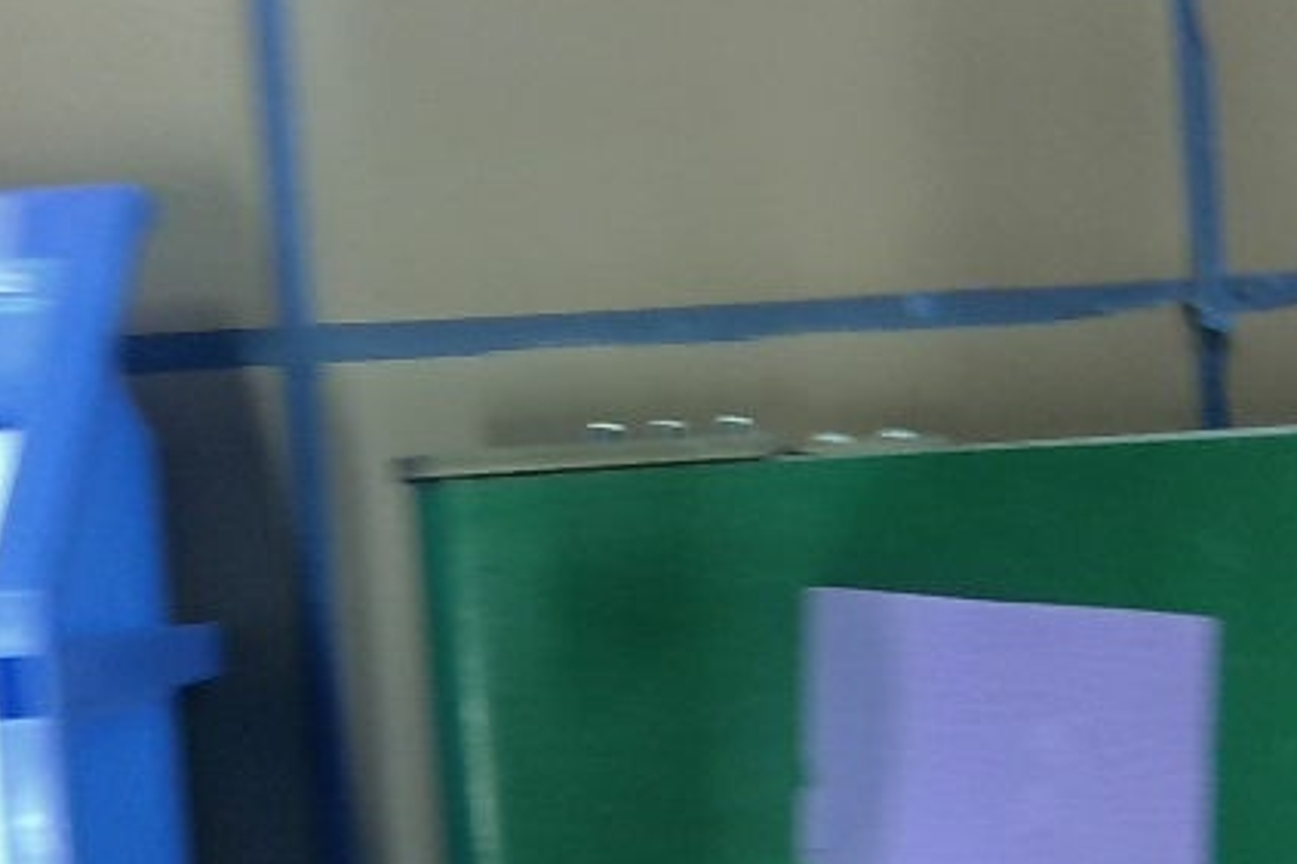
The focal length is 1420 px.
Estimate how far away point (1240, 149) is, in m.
0.378
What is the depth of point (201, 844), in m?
0.371
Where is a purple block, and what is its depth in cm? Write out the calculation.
Location: (1009, 754)
Endpoints: (807, 757), (1212, 785)
Size in the image = √((1212 - 807)² + (785 - 757)²) = 406 px
Actual size ≈ 8.7 cm
Depth = focal length × actual size / size in the image = 1420 × 8.7 / 406 = 30.4 cm
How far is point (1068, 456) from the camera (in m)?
0.307
